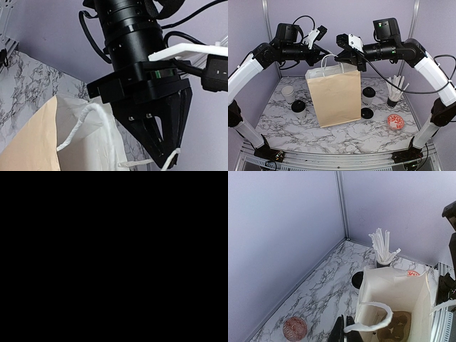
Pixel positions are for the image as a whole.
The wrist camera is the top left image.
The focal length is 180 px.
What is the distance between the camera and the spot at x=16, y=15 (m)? 0.596
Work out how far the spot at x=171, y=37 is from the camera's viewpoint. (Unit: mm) 718
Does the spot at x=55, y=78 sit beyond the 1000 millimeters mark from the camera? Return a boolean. False
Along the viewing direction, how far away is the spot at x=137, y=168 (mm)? 702
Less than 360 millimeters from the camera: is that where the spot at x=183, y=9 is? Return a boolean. False
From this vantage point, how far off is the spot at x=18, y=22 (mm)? 619
